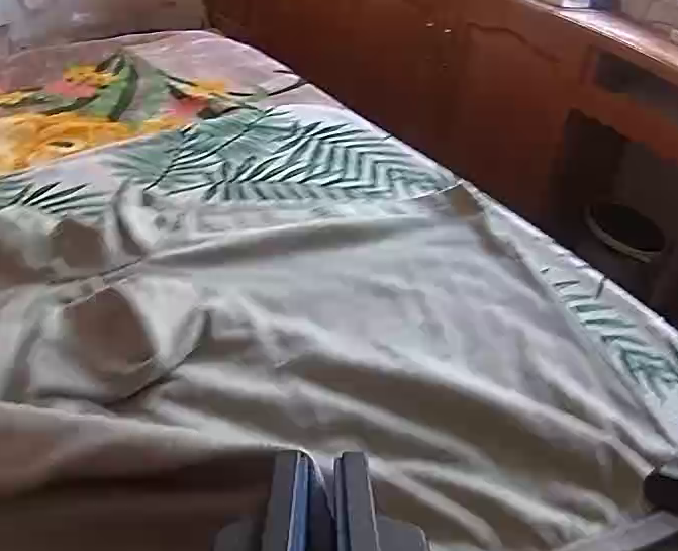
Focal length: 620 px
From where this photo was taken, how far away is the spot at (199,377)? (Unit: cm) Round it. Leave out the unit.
24

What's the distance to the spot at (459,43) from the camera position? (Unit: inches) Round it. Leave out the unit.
55

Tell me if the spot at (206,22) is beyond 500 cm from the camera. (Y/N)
N

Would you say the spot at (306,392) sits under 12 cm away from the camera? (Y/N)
N

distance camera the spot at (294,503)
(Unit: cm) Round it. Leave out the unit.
10

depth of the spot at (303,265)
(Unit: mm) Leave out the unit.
317

